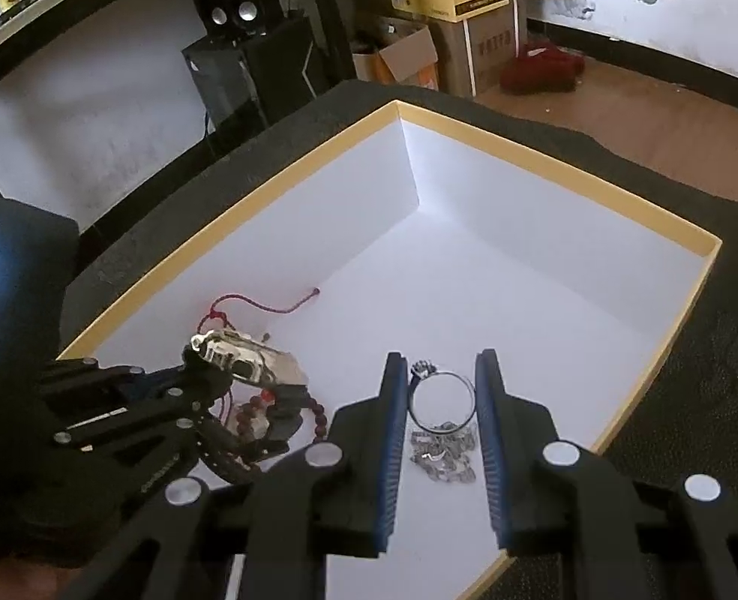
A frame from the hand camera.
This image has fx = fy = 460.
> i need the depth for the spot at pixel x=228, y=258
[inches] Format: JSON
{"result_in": 11.6}
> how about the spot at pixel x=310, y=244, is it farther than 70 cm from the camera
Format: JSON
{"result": false}
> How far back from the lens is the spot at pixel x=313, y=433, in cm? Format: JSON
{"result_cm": 28.9}
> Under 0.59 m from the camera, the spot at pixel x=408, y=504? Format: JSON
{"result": true}
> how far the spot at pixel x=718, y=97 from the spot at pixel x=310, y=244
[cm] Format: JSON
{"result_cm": 145.2}
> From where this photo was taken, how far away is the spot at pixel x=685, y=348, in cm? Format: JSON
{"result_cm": 25.3}
